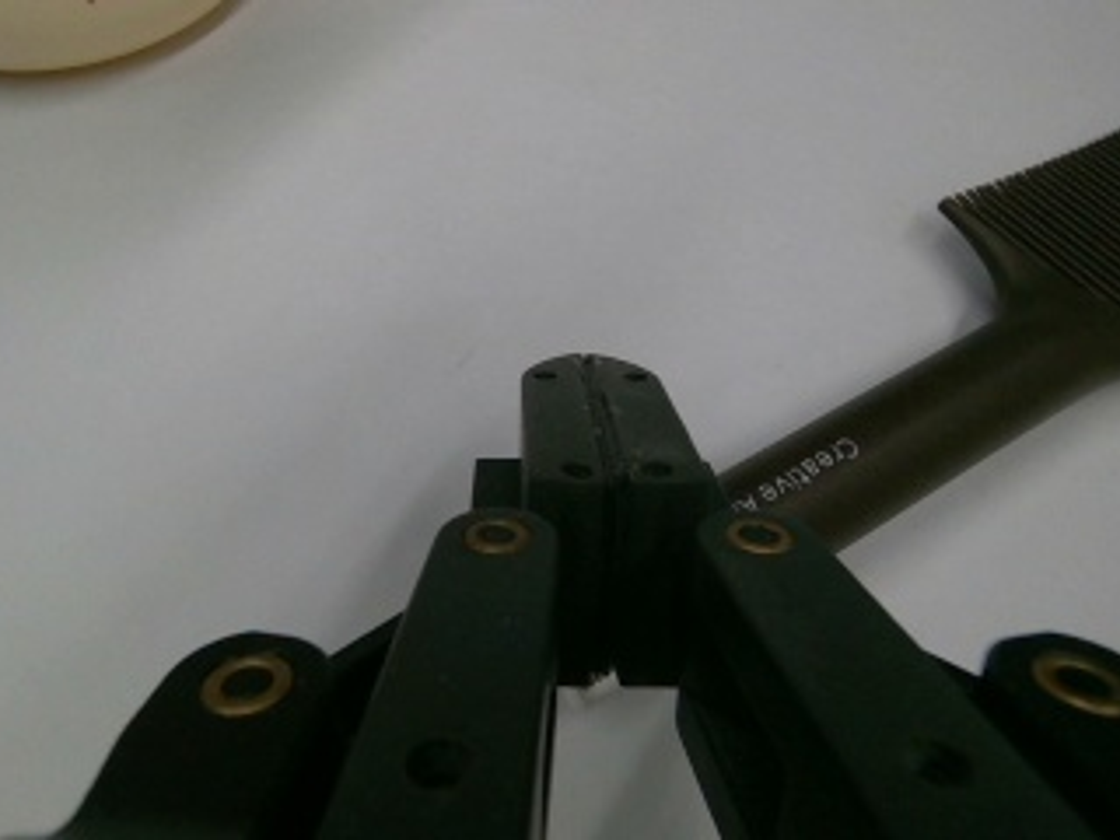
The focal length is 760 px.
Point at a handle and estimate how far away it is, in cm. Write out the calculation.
Pixel: (911, 432)
Edge pixels: (898, 376), (954, 473)
Size in the image = √((954 − 898)² + (473 − 376)²) = 112 px
Real size ≈ 1.8 cm
Distance = focal length × real size / size in the image = 760 × 1.8 / 112 = 12.2 cm
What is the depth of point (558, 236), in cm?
15.3
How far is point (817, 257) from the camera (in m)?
0.152
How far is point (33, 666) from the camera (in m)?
0.112
